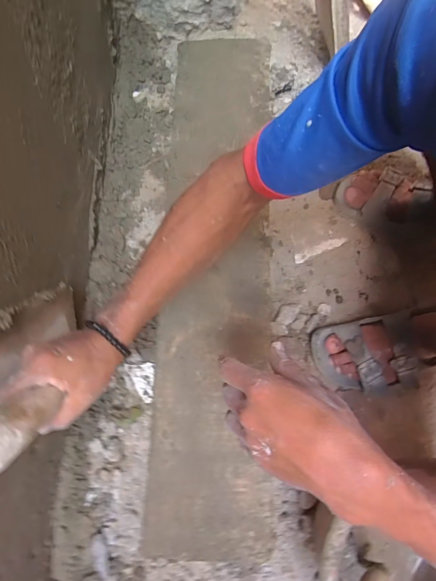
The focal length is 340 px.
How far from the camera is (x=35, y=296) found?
0.387 m

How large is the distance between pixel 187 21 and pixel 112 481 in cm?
80.9

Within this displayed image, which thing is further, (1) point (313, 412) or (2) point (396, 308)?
(2) point (396, 308)

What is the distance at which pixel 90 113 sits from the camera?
546 mm

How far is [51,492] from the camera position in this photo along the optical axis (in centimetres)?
46.7

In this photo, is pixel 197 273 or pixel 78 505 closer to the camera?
pixel 197 273

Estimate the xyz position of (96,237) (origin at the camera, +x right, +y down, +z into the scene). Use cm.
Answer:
(-20.8, -9.1, 58.3)

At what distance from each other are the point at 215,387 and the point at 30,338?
261 mm

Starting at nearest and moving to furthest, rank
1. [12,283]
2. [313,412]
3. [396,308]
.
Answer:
[313,412]
[12,283]
[396,308]

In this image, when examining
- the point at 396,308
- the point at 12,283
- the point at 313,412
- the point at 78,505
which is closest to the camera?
the point at 313,412

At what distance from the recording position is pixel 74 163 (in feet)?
1.642

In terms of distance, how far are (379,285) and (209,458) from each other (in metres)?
0.395

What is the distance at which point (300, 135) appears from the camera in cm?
29.2

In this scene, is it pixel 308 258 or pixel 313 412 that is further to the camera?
pixel 308 258

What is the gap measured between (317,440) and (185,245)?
22.7cm

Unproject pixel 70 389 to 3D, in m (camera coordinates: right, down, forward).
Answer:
(-0.140, 0.094, 0.323)

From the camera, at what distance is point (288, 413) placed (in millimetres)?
246

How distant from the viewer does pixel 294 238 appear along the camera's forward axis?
1.965 ft

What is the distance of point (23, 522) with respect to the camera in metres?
0.390

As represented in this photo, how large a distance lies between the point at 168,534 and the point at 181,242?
0.390 meters

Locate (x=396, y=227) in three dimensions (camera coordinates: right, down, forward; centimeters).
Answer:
(30.4, -10.8, 57.8)

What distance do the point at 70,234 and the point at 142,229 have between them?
0.140 metres

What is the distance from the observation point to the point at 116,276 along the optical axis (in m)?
0.580
